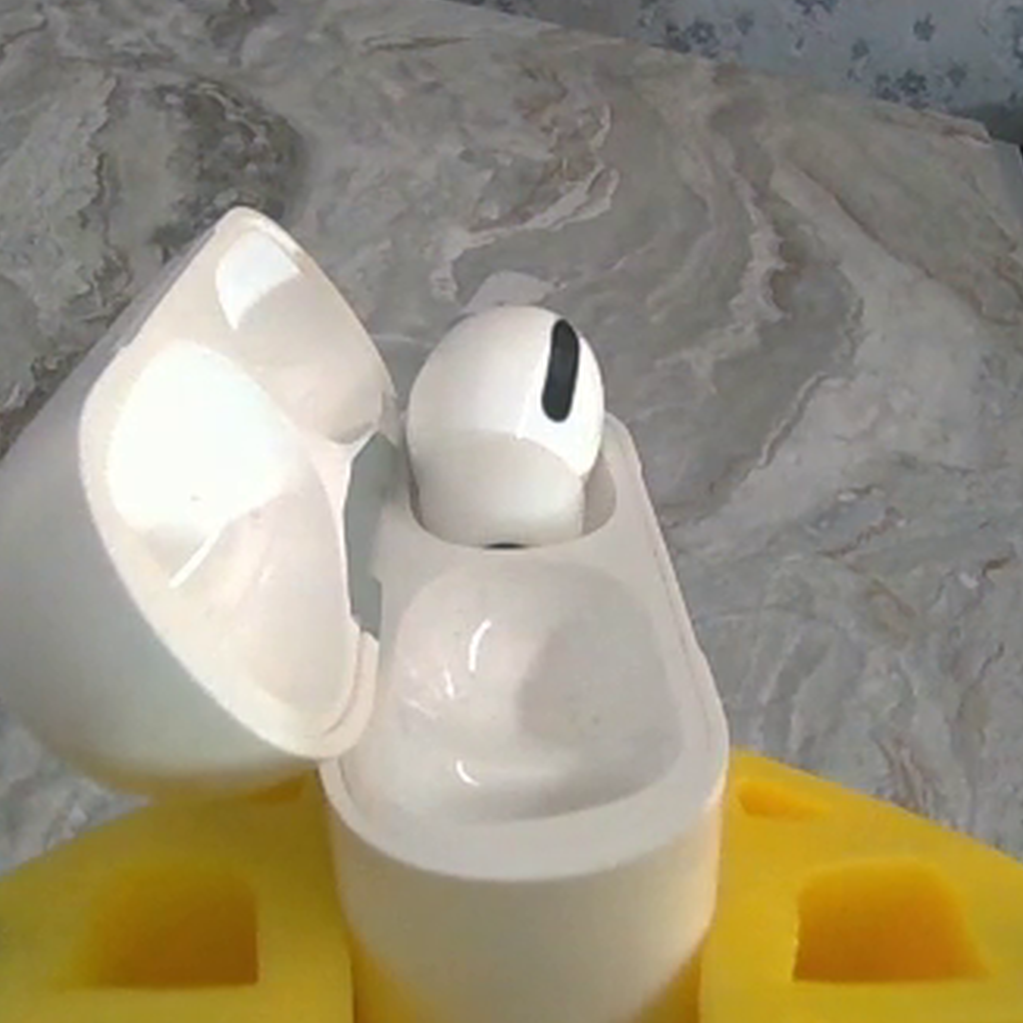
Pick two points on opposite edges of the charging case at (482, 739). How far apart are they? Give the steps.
Physical size ≈ 4.4 cm
Edges: (101, 343), (693, 959)
Size in pixels = √((693 − 101)² + (959 − 343)²) = 854 px
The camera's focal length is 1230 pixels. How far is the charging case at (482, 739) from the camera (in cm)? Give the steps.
Depth = focal length × physical size ÷ size in pixels = 1230 × 4.4 ÷ 854 = 6.3 cm
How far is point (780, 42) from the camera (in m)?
0.648
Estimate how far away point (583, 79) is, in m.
0.549
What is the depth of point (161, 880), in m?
0.066
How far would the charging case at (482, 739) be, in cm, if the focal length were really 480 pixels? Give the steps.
Depth = focal length × physical size ÷ size in pixels = 480 × 4.4 ÷ 854 = 2.5 cm
